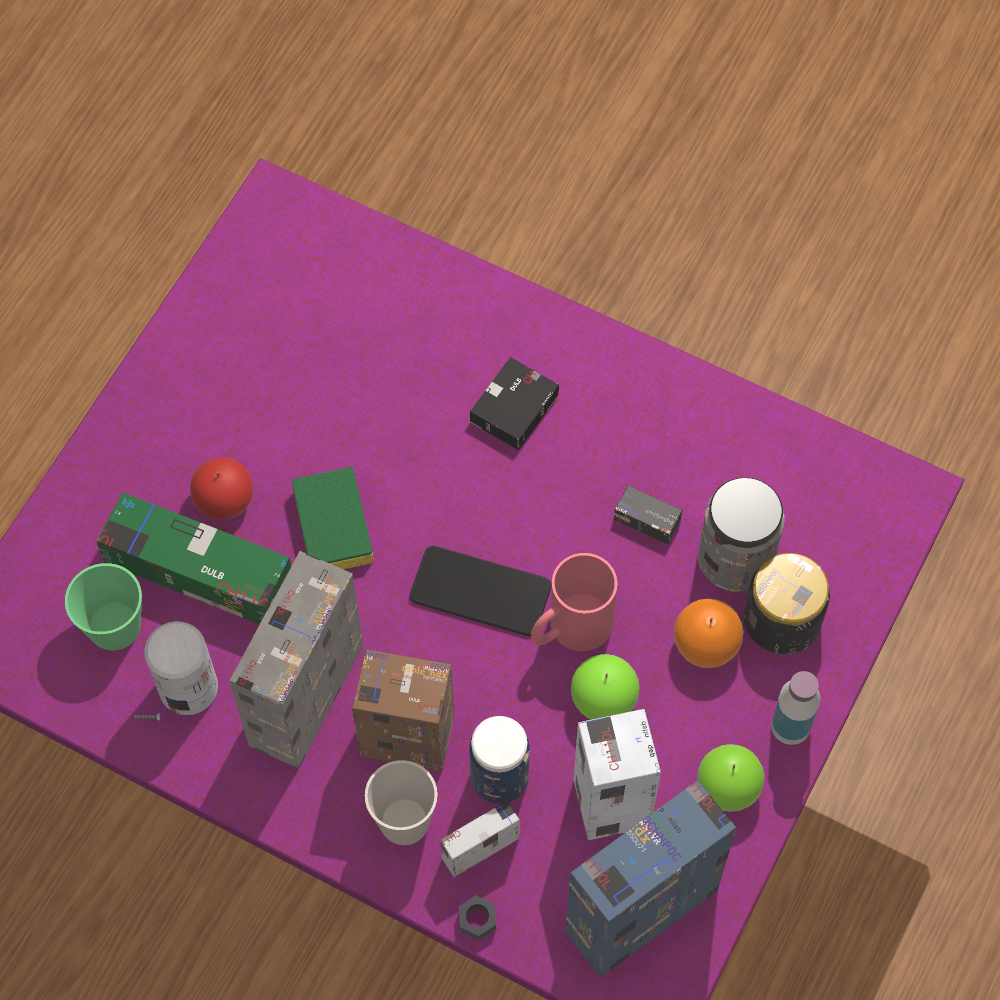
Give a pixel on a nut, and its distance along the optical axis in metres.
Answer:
[480,905], 2.492 metres

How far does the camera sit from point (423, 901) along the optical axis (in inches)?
98.83

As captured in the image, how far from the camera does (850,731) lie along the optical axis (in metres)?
3.253

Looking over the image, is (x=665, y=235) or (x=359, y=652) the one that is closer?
(x=359, y=652)

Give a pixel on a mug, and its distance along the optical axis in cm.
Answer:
[580, 603], 265.2 cm

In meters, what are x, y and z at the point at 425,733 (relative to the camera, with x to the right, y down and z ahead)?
(-0.079, 0.247, 2.467)

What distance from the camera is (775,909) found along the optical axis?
3146 mm

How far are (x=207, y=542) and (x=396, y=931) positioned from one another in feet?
2.502

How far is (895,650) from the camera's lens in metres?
3.304

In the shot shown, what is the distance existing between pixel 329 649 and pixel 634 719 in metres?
0.338

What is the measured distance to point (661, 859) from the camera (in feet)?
7.525

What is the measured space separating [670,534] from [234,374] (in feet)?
1.827

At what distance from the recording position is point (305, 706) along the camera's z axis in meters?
2.486

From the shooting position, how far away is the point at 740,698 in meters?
2.607

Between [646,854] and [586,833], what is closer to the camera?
[646,854]

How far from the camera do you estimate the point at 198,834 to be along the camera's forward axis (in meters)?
3.193

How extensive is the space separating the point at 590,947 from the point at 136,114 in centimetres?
179.2

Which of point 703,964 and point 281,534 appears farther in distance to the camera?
point 281,534

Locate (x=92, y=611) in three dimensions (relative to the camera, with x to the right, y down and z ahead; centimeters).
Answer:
(-46.1, 12.6, 264.2)
